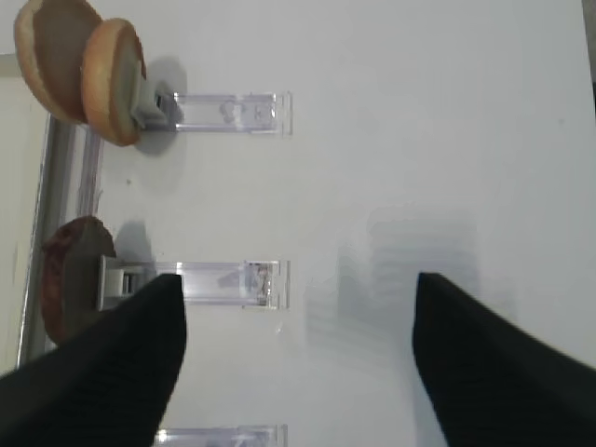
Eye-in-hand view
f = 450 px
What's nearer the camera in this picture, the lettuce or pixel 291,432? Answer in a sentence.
I can't spot any lettuce.
Between pixel 389,41 and the patty located at 70,280, how far is it, in inches? Tell me briefly.
Close to 12.8 inches.
